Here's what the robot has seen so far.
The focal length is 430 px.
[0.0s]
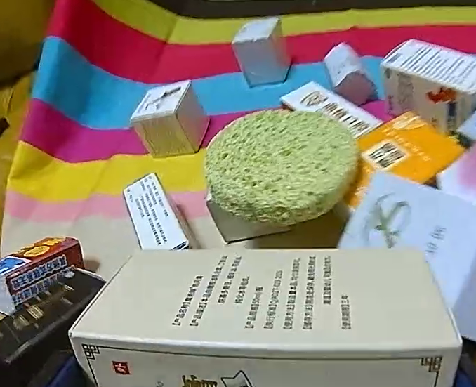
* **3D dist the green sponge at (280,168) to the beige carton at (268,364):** 13.0cm.
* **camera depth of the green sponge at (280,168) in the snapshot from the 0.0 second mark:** 20.9cm.
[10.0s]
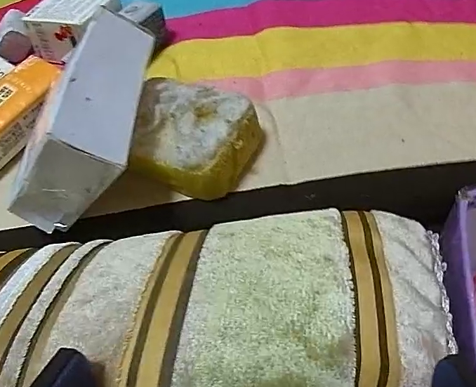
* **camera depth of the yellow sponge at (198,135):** 18.9cm.
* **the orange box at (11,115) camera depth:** 22.2cm.
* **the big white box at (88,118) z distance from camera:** 16.1cm.
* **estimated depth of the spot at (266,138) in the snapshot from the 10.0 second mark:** 22.0cm.
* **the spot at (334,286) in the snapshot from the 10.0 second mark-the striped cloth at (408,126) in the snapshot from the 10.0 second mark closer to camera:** The spot at (334,286) in the snapshot from the 10.0 second mark.
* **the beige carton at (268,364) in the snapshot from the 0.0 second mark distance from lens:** 9.0cm.
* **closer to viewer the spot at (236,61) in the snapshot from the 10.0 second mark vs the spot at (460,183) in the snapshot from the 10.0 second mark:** The spot at (460,183) in the snapshot from the 10.0 second mark.
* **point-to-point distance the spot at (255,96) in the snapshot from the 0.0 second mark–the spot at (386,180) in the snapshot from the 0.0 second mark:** 20.0cm.
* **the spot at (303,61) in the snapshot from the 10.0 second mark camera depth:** 25.4cm.
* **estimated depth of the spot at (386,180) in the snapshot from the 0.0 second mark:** 17.3cm.
